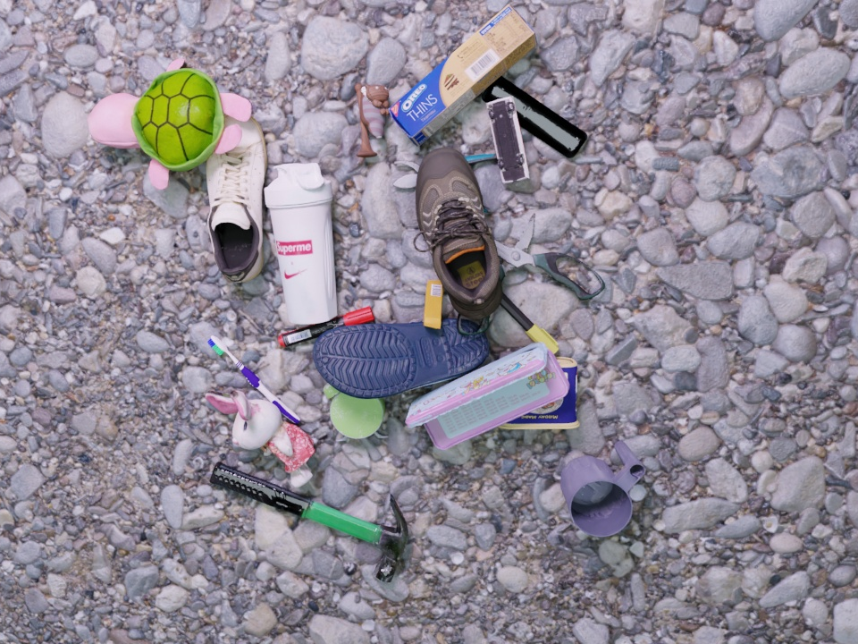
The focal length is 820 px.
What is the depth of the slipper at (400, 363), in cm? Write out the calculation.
Edges: (315, 365), (489, 352)
True span parallel to the image plane ≈ 25.0 cm
Span in the image = sqrt((489 - 315)^2 + (365 - 352)^2) = 174 px
Distance = focal length * true span / span in the image = 820 * 25.0 / 174 = 117.8 cm
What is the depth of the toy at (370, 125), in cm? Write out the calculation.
Edges: (372, 84), (374, 157)
True span parallel to the image plane ≈ 10.0 cm
Span in the image = sqrt((374 - 372)^2 + (157 - 84)^2) = 73 px
Distance = focal length * true span / span in the image = 820 * 10.0 / 73 = 112.3 cm
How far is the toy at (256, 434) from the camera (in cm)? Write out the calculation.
Edges: (205, 396), (311, 475)
True span parallel to the image plane ≈ 19.6 cm
Span in the image = sqrt((311 - 205)^2 + (475 - 396)^2) = 132 px
Distance = focal length * true span / span in the image = 820 * 19.6 / 132 = 121.8 cm
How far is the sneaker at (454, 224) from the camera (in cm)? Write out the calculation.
Edges: (433, 150), (481, 320)
True span parallel to the image plane ≈ 23.0 cm
Span in the image = sqrt((481 - 433)^2 + (320 - 150)^2) = 177 px
Distance = focal length * true span / span in the image = 820 * 23.0 / 177 = 106.6 cm
